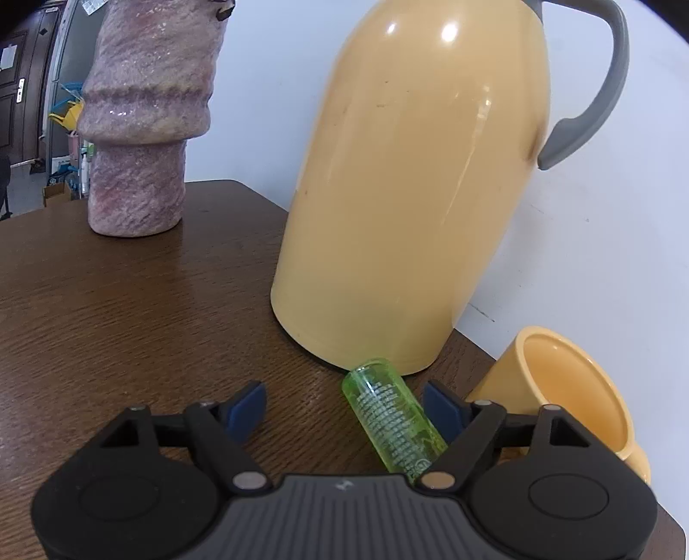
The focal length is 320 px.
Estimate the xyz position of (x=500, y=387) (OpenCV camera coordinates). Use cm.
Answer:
(7.3, 3.7, 13.7)

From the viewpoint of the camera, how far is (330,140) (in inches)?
5.91

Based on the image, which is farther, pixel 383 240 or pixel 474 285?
pixel 474 285

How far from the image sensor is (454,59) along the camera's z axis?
0.105m

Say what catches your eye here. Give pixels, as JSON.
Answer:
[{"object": "single green translucent plastic vial", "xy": [394, 424]}]

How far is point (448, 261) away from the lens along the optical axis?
16.3cm

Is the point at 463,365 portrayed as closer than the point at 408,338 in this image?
No

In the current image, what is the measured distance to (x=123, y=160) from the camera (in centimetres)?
20.3

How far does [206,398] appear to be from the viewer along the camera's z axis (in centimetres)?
15.6

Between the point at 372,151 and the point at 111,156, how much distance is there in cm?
23.1

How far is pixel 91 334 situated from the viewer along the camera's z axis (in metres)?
0.156

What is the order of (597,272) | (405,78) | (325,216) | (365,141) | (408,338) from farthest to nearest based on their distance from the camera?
(597,272)
(408,338)
(325,216)
(365,141)
(405,78)

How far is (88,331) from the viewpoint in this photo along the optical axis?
157 millimetres

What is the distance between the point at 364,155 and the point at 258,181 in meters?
0.453

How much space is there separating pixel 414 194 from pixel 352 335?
0.088 metres

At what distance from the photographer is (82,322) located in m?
0.160

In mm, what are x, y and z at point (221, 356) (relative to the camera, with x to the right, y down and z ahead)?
(-76, 28, 183)

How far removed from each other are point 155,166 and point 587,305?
42.0cm
